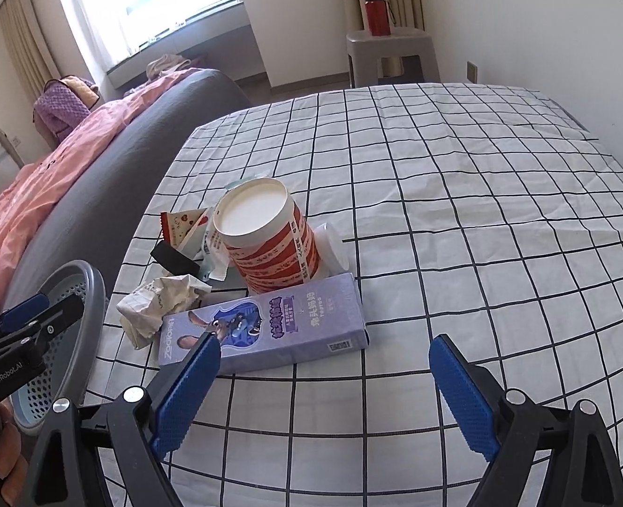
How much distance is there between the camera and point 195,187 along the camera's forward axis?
36.4 centimetres

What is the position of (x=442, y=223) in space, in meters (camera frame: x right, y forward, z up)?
(0.113, 0.232, 0.026)

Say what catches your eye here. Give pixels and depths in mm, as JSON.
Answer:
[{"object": "purple box", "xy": [269, 324], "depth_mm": 179}, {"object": "cup", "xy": [269, 239], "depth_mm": 171}]

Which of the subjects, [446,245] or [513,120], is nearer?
[446,245]

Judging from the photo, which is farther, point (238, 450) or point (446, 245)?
point (446, 245)

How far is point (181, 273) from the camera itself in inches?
9.23

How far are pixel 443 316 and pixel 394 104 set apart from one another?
0.356 meters

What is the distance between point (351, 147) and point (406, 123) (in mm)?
95

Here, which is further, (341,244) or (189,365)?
(341,244)

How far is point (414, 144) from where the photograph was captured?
1.042ft

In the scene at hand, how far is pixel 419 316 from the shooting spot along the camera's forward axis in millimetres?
188

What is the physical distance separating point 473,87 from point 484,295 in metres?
0.444

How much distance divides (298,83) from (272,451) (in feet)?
6.787

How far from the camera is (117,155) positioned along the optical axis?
1.827 ft

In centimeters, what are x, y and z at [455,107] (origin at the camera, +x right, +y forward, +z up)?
(21.9, 36.4, 22.7)

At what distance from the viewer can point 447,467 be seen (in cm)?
12.0

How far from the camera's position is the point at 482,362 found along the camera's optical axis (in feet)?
0.506

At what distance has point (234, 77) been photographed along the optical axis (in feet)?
6.744
